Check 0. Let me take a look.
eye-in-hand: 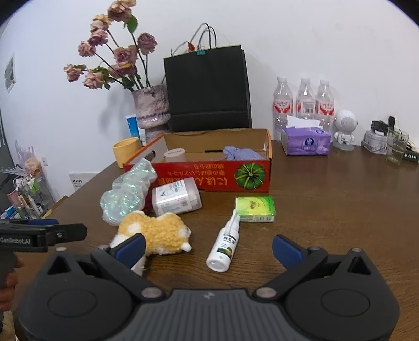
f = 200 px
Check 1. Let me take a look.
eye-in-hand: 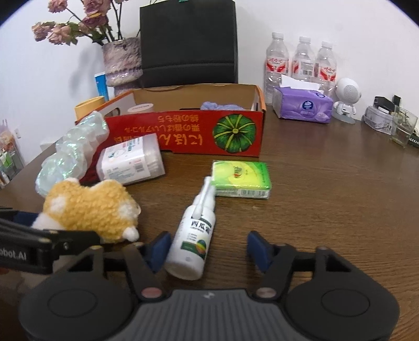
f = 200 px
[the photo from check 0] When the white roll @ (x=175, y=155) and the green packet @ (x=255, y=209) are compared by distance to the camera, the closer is the green packet.
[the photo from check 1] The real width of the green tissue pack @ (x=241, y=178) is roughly sixty-two millimetres.
